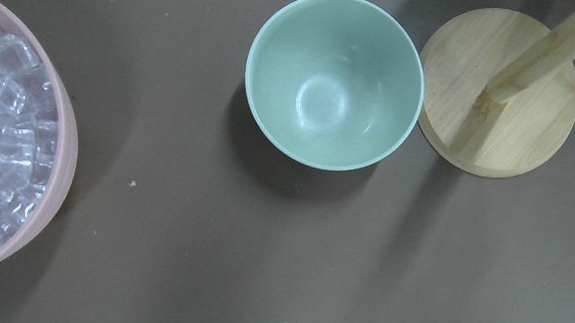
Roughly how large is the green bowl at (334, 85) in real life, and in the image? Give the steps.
Real size ≈ 13.3 cm
Opposite edges: (254, 42), (415, 122)
Size in the image = √((415 − 254)² + (122 − 42)²) = 180 px
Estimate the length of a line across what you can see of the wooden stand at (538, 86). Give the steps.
Real size ≈ 12.7 cm
Opposite edges: (518, 13), (556, 150)
Size in the image = √((556 − 518)² + (150 − 13)²) = 142 px
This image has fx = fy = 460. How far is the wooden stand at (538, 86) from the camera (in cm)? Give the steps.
Distance = focal length × real size ÷ size in the image = 460 × 12.7 ÷ 142 = 41.1 cm
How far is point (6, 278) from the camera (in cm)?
36.6
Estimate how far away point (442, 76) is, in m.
0.401
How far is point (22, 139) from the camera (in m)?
0.306
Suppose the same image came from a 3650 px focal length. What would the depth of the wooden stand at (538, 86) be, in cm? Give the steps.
Distance = focal length × real size ÷ size in the image = 3650 × 12.7 ÷ 142 = 326.4 cm
